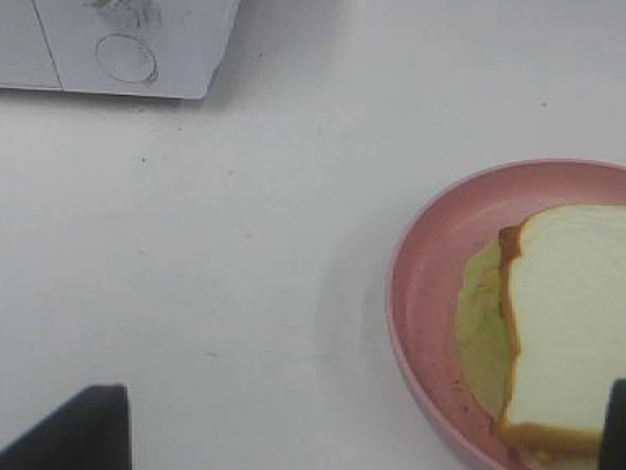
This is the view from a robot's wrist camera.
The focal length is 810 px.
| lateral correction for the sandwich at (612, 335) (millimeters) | right by 116 |
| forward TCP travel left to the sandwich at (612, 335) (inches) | 9 |
